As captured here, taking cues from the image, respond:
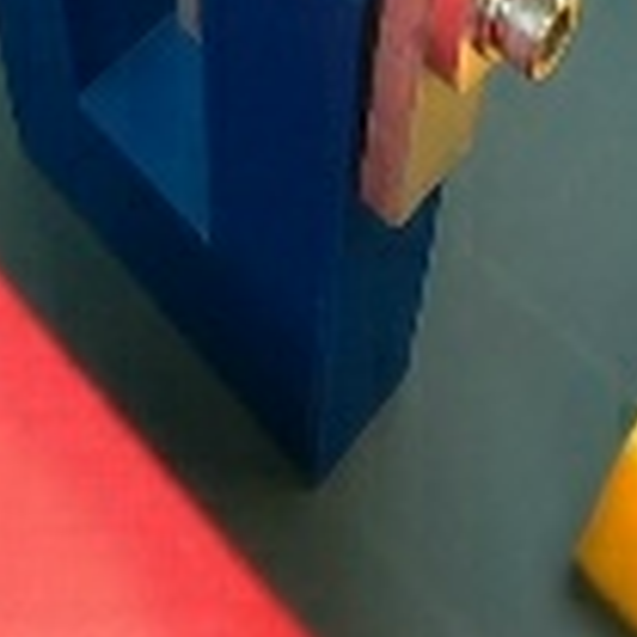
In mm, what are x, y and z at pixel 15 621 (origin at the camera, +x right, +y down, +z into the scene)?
(-41, 31, 128)

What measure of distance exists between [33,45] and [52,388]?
0.301ft

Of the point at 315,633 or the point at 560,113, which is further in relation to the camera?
the point at 560,113

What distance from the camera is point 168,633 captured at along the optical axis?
12.9cm

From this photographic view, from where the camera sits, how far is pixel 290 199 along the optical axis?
6.42 inches

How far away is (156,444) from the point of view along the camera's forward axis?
7.92 inches

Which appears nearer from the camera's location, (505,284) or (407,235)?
(407,235)

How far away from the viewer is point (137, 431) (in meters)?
0.202

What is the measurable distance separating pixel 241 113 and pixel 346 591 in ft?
0.244

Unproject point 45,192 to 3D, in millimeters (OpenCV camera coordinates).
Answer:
(-66, -23, 227)

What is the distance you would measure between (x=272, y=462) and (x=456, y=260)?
59 mm

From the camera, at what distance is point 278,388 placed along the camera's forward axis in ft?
0.650

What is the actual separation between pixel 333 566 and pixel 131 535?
0.218 ft

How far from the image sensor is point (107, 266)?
0.219 m

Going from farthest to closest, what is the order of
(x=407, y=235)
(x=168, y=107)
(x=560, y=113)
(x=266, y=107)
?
(x=560, y=113), (x=168, y=107), (x=407, y=235), (x=266, y=107)

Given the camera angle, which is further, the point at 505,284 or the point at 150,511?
the point at 505,284

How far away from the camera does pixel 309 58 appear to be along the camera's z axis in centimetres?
13.9

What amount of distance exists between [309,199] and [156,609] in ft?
0.185

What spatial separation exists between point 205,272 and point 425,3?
9.2 centimetres

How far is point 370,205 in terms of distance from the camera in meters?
0.148

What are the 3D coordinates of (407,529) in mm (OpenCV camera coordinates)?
(18, 32, 197)

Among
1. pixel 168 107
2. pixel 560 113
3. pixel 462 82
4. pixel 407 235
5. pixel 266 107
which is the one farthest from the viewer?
pixel 560 113

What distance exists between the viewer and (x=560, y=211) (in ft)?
0.767
